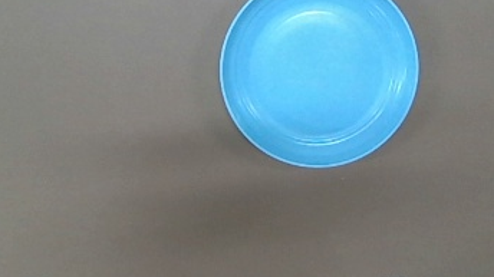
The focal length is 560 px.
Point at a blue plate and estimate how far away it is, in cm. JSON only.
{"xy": [320, 49], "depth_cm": 56.9}
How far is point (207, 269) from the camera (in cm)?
60.8
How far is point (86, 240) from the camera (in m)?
0.605
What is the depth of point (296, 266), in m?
0.607
